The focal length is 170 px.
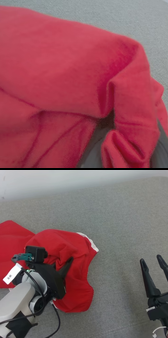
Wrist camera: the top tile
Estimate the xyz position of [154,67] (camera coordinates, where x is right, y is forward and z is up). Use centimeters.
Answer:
(12.0, 26.4, 2.9)

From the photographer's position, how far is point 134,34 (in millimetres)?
305

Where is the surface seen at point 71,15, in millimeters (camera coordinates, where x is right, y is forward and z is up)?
(-18, 283, 111)

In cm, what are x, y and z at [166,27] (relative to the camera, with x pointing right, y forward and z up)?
(20.4, 38.0, 14.3)

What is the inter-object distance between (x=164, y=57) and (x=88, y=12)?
163mm

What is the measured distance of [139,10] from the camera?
0.386m

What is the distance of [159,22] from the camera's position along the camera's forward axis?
0.386 metres

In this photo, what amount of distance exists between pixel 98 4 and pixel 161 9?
8.94 inches

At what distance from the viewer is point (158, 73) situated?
0.258 meters

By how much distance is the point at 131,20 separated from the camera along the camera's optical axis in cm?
33.9

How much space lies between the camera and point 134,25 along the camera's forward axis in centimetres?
32.8

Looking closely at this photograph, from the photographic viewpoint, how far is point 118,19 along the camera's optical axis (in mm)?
324

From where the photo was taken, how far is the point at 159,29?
35.9 centimetres

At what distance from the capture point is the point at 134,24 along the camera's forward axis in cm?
33.2
